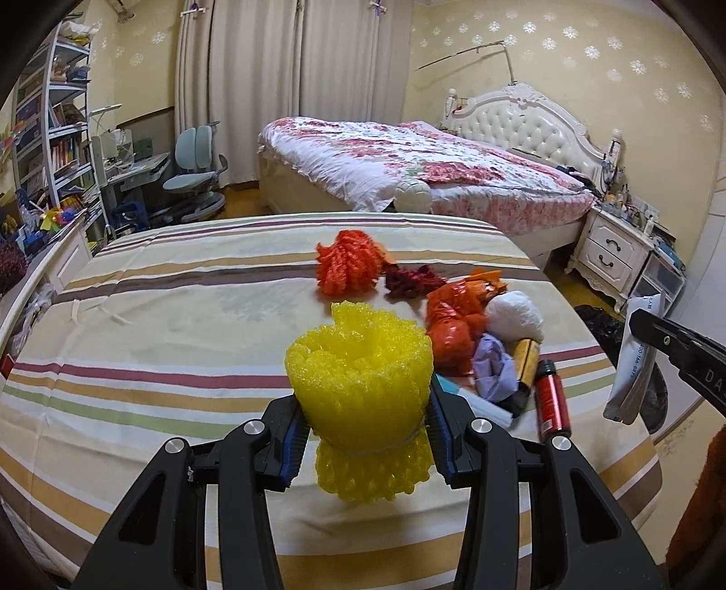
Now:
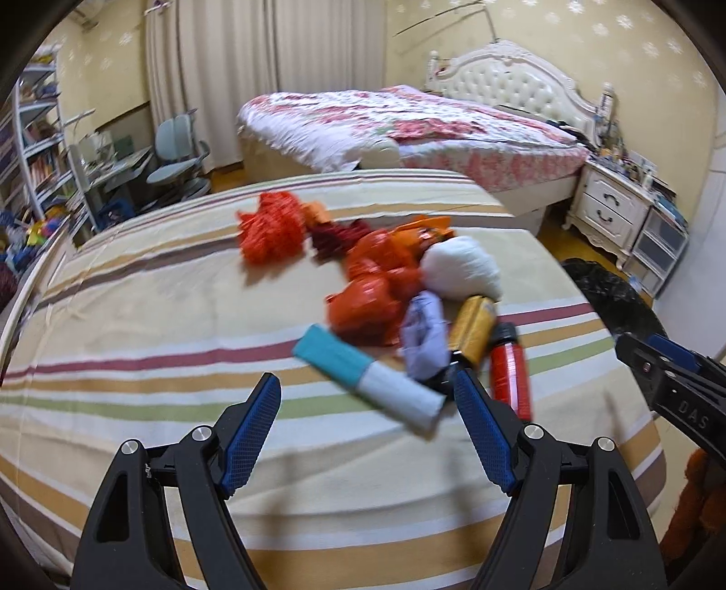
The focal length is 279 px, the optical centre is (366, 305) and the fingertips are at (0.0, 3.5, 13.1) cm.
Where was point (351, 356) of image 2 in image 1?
[443, 384]
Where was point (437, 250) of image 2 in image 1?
[501, 302]
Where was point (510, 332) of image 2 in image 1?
[550, 367]
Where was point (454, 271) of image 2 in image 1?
[513, 319]
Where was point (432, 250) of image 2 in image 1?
[495, 301]
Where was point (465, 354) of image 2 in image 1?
[525, 383]
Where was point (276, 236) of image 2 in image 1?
[358, 273]
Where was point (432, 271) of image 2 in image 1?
[494, 317]
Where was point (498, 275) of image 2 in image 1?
[542, 323]
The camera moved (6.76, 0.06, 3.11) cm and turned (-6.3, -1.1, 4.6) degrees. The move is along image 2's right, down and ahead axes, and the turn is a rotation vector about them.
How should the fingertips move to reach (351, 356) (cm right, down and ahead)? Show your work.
Same point in image 1: (443, 384)
Lens distortion: small
Corrected for the turn = (443, 384) rotated by (6.3, 1.1, -4.6) degrees = (452, 346)
Shift in x = 452 - 351 = 101 px
Pixels from centre = 452 - 366 = 86 px
Depth = (focal length * move right - pixels from centre * move ahead) / shift = (279 * 6.76 - 86 * 3.11) / 101 = (1886.04 - 267.46) / 101 = 1618.58 / 101 = 16.0 cm
Right of the camera = (x - centre x) * depth / focal length = (351 - 366) * 16.0 / 279 = -0.9 cm
Down from the camera = (y - centre y) * depth / focal length = (356 - 305) * 16.0 / 279 = 2.9 cm
Offset = (right, down, depth) - fingertips = (-0.9, 2.9, 16.0) - (0.0, 3.5, 13.1) = (-0.9, -0.6, 2.9) cm
Between the fingers? no
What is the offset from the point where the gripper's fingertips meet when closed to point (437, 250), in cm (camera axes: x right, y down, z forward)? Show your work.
Same point in image 1: (501, 302)
Lens distortion: too large to triangulate
Estimated depth ~ 17.8 cm
Right of the camera ~ 4.7 cm
Down from the camera ~ -3.6 cm
Offset = (right, down, depth) - fingertips = (4.7, -3.6, 17.8) - (0.0, 3.5, 13.1) = (4.7, -7.1, 4.7) cm
Between the fingers? no
